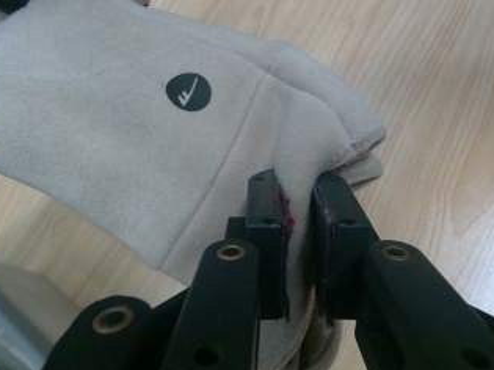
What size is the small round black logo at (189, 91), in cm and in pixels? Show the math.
True size ≈ 1.8 cm
Opposite edges: (167, 91), (210, 91)
Apparent size = 210 − 167 = 43 px
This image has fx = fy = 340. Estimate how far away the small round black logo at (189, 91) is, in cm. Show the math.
Depth = focal length × true size / apparent size = 340 × 1.8 / 43 = 14.2 cm
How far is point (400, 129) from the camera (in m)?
0.24
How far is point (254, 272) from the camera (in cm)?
6.6
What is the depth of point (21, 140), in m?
0.13
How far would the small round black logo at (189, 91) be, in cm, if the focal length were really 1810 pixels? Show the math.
Depth = focal length × true size / apparent size = 1810 × 1.8 / 43 = 75.8 cm
